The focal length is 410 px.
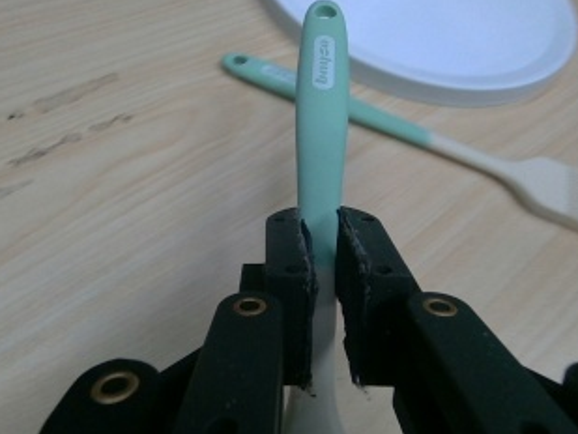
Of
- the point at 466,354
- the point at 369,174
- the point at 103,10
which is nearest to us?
the point at 466,354

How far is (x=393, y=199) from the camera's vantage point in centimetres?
18.1

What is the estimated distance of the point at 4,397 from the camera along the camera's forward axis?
0.122 metres

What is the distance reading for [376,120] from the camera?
0.642ft

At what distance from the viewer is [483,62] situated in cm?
22.5

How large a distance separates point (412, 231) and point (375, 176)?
0.030m

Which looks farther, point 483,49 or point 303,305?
point 483,49

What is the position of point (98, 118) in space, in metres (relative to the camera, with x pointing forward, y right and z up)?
(0.178, -0.084, 0.043)

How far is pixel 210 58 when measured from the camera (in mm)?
207

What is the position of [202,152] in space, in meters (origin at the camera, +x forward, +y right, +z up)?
(0.178, -0.038, 0.028)

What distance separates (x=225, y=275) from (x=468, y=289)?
0.098 m

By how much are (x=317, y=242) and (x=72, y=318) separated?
0.092 meters

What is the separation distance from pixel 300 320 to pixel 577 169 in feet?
0.656

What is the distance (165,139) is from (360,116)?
0.300 ft

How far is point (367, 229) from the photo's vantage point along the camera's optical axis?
95 millimetres

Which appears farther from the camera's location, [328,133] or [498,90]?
[498,90]

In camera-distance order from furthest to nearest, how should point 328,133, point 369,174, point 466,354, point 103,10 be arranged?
point 103,10, point 369,174, point 328,133, point 466,354

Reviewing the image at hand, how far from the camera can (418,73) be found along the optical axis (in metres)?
0.210

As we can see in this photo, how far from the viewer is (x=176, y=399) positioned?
62mm

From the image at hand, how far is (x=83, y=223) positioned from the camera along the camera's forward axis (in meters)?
0.153

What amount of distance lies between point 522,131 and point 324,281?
0.576ft

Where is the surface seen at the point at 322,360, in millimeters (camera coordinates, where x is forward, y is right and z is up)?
(98, 8, -34)

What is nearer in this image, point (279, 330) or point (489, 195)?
point (279, 330)
